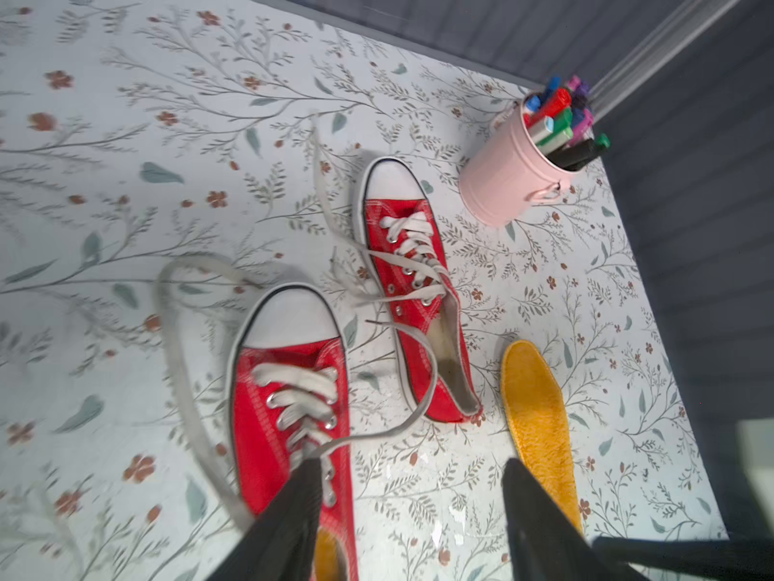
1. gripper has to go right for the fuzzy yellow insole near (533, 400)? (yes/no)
Yes
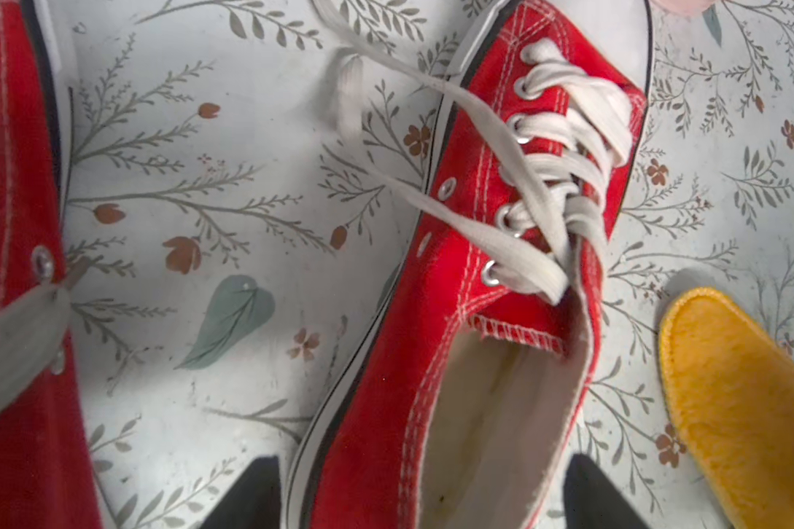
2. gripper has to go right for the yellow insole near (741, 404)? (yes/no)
Yes
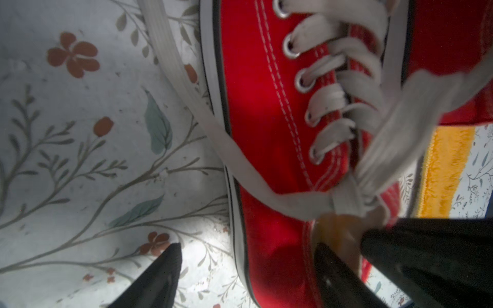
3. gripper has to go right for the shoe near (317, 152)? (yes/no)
Yes
